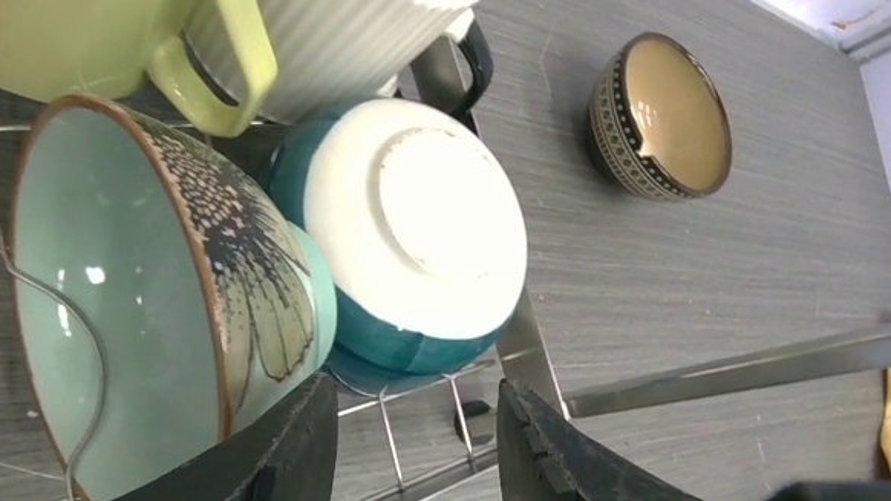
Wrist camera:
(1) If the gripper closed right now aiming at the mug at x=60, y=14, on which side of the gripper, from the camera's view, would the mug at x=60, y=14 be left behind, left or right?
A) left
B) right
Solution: A
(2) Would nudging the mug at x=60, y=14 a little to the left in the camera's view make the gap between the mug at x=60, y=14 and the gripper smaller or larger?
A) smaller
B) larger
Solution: B
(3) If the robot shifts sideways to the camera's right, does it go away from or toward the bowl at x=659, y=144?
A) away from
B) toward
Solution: B
